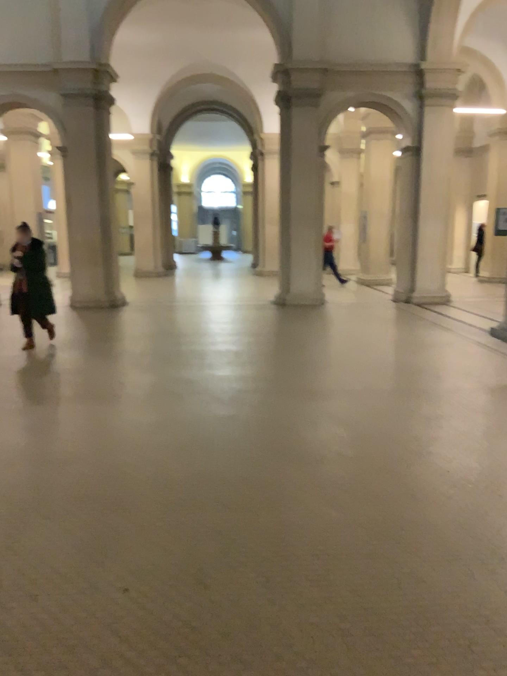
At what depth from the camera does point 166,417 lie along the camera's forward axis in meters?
4.58

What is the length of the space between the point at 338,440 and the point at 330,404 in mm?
826

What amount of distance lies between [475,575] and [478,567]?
0.07 meters

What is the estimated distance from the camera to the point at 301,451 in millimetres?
3900

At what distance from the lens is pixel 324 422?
14.6 ft

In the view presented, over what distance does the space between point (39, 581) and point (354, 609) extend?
1.37 meters

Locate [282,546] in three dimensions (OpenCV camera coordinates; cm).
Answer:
(15, 105, 276)

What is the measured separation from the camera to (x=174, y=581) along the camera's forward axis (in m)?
2.49

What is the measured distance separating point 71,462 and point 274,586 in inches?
71.9

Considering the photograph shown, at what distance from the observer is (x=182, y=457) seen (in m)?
3.81

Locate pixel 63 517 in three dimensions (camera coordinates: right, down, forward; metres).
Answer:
(-1.01, 1.00, 3.03)

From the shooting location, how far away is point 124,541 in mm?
2801

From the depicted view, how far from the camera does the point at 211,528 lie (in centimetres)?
292

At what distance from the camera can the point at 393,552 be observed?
2709mm

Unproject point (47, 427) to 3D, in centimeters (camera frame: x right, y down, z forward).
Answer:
(-158, 75, 436)

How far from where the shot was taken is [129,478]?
11.4 ft

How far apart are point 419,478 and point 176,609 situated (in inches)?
71.0
